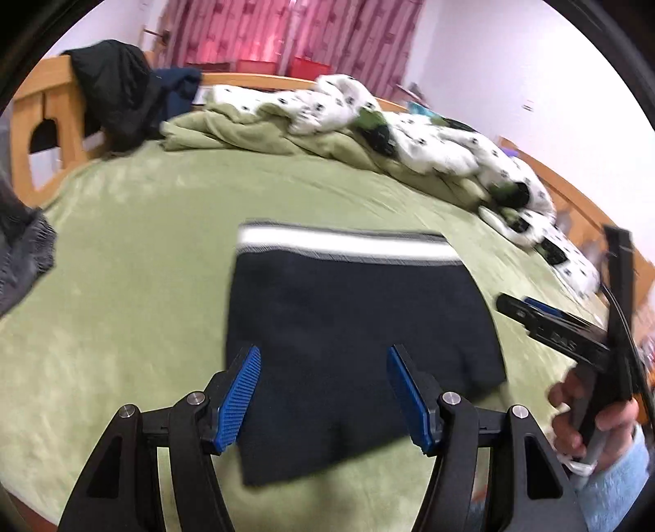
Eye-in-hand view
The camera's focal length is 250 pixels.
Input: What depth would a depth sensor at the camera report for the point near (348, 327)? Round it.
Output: 24 cm
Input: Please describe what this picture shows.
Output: The picture shows a black cloth with a white stripe lying on a green-covered bed, with black gripper jaws in the foreground and a hand holding another black gripping device at the right.
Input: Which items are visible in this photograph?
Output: A bed with a wooden frame, a black cloth, a spotted duvet, dark garments, curtains, and black grippers are visible.
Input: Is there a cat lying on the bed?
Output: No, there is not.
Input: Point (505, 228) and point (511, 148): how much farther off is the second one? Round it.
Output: 36 cm
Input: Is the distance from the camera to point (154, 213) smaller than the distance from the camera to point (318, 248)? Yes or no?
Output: no
